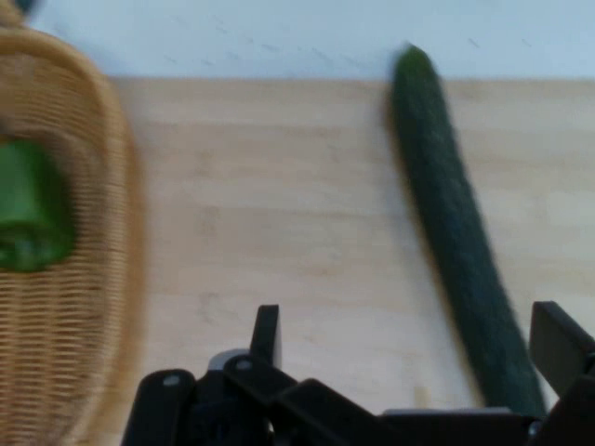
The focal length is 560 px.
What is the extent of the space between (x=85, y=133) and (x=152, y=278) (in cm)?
13.8

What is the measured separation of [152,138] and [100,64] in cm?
11.3

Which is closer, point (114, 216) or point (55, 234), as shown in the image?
point (114, 216)

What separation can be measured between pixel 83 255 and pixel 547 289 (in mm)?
328

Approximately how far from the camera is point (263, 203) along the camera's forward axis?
1.404ft

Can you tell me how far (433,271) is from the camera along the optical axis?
388mm

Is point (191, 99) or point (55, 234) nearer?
point (55, 234)

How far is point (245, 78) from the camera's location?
0.477 metres

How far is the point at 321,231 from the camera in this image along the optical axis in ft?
1.353

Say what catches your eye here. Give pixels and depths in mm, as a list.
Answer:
- cucumber (456, 241): 364 mm

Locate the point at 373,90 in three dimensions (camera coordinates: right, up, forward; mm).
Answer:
(60, 106, 453)

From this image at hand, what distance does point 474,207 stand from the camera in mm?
375

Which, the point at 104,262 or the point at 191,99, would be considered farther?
the point at 191,99

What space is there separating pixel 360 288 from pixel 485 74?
0.672ft

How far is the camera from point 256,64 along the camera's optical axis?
1.621 feet

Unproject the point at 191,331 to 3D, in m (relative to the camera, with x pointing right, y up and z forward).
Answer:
(-0.075, -0.077, 0.398)

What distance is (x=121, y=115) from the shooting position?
1.261ft

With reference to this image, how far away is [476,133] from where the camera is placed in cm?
42.9
